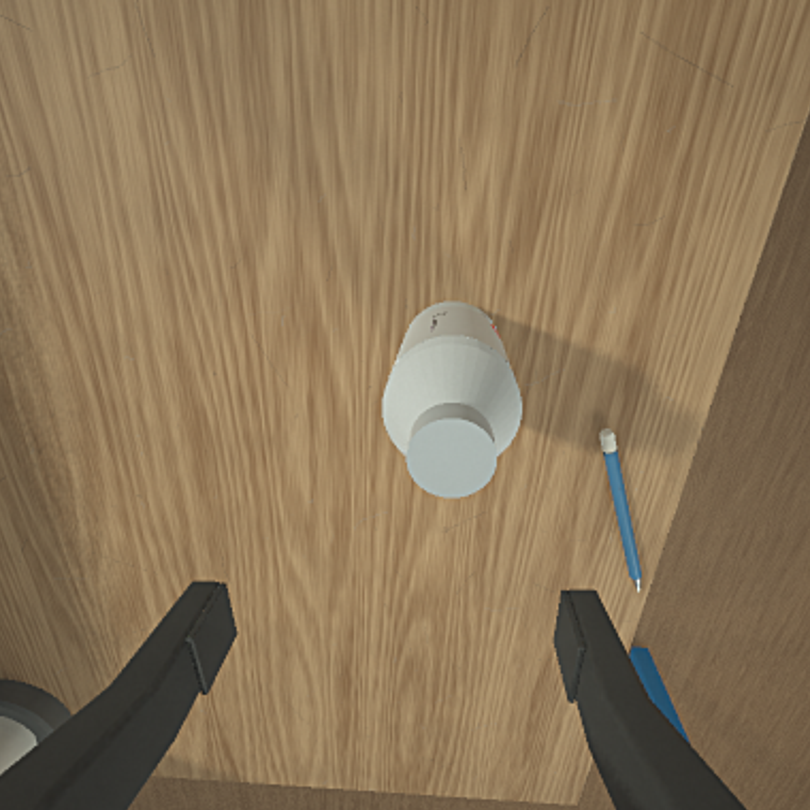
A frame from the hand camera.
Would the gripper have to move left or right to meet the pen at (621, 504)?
From what I can see, right.
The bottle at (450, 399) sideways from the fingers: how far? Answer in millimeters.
13 mm to the right.
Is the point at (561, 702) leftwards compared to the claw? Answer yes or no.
No
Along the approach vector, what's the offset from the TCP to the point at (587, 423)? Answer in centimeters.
That'd be 18.3 cm.
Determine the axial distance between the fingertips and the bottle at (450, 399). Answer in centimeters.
7.3 cm or so.
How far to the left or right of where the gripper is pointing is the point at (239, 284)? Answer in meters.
Just about 0.104 m to the left.
